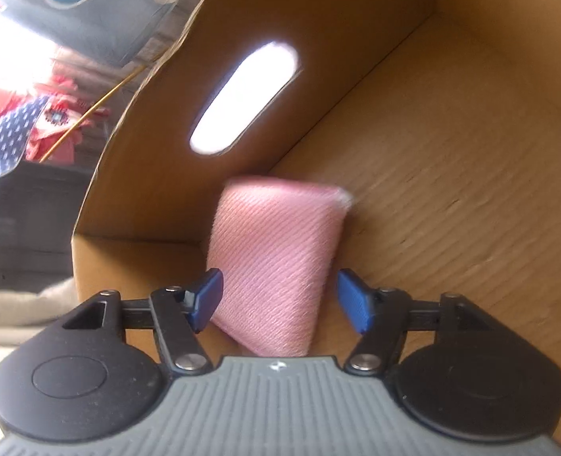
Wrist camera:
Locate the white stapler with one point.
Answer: I can't see the white stapler here.
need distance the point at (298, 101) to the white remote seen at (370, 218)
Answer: This photo doesn't show any white remote.
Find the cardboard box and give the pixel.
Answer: (452, 185)
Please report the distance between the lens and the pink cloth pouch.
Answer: Estimated at 15.8 centimeters.
